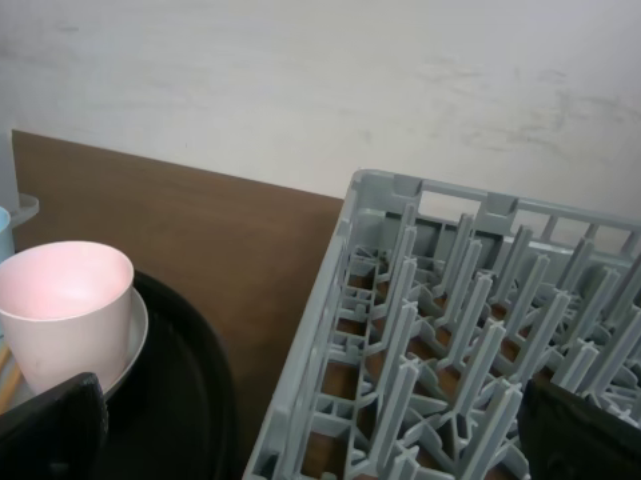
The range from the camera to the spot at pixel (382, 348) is 341 mm.
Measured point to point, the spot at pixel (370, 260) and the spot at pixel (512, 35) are 314 mm apart.
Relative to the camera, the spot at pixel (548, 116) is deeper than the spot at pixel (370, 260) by 76 mm.
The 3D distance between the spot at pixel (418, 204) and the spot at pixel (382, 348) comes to 174 mm.
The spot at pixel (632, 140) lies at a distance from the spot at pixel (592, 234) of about 168 mm.
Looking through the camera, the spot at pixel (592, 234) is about 454 mm away.
